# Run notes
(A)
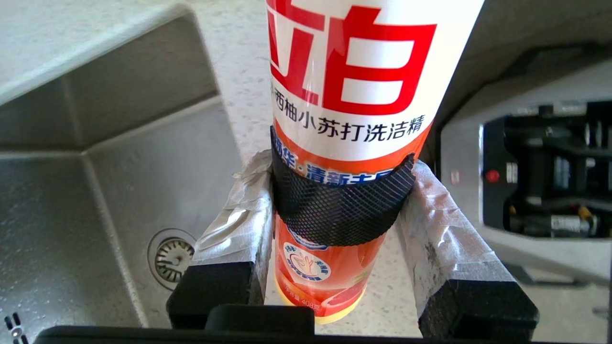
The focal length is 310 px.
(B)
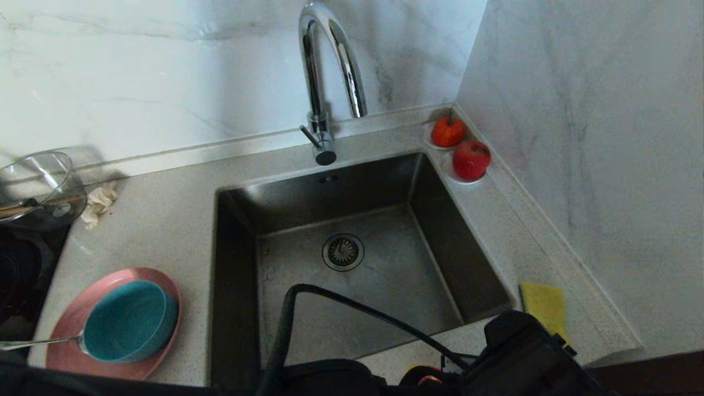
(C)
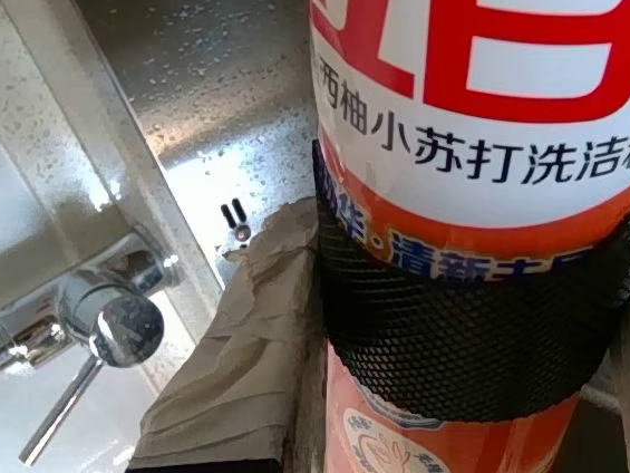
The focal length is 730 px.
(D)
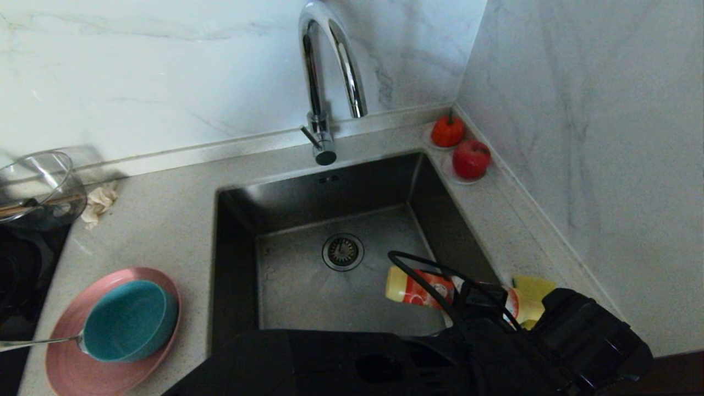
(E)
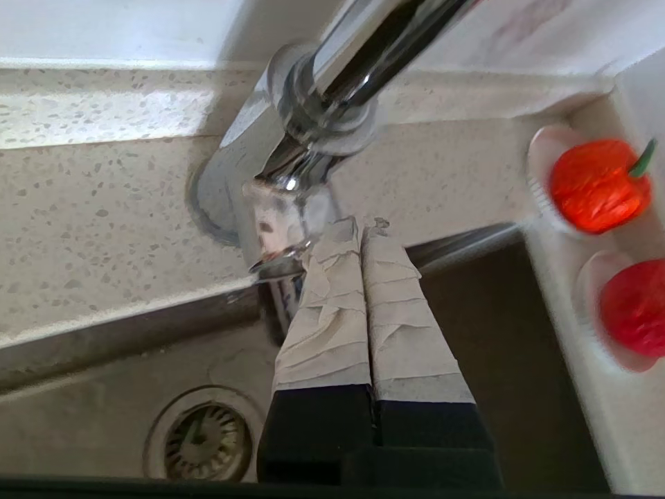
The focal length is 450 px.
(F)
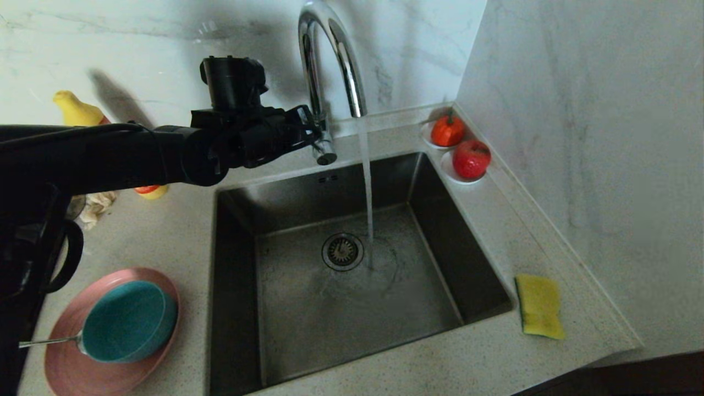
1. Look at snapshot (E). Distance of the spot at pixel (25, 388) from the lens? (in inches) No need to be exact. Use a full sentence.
From the lens, the spot at pixel (25, 388) is about 13 inches away.
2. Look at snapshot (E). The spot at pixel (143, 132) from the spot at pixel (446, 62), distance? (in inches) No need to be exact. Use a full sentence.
The distance from the spot at pixel (143, 132) to the spot at pixel (446, 62) is 7 inches.
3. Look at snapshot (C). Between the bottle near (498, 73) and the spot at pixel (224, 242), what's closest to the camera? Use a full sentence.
Of the bottle near (498, 73) and the spot at pixel (224, 242), the shallower in depth is the bottle near (498, 73).
